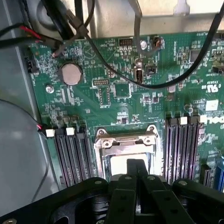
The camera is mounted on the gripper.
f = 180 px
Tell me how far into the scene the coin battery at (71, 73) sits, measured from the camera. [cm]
17.8 centimetres

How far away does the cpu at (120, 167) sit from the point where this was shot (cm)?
21.6 centimetres

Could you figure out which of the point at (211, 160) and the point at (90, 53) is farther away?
the point at (211, 160)

